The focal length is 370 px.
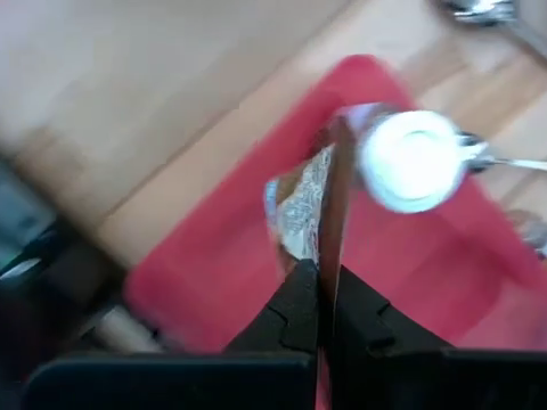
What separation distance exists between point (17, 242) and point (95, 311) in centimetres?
6.6

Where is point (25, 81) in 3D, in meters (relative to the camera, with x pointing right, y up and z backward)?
(-0.158, 0.079, -0.236)

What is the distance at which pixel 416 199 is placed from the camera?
0.162m

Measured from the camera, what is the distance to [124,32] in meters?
0.236

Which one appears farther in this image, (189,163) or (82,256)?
(189,163)

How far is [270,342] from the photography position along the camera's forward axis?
0.060 metres

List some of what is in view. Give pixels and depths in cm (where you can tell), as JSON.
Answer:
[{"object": "packet", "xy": [303, 211]}, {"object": "white-lidded jar", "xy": [411, 160], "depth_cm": 15.9}, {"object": "pink bin", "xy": [206, 284], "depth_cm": 27.9}]

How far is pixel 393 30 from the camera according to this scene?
25.1cm

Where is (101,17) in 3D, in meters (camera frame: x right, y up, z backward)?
(-0.108, 0.118, -0.233)

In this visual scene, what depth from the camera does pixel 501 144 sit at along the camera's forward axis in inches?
10.91

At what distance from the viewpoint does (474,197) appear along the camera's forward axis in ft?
0.927

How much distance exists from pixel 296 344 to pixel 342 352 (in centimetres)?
1.6

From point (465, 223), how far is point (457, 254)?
26mm

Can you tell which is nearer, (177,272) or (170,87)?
(170,87)

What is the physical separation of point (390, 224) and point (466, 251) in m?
0.071

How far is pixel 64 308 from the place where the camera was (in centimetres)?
19.3

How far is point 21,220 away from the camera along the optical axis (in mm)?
228

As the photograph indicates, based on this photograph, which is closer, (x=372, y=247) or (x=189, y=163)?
(x=189, y=163)
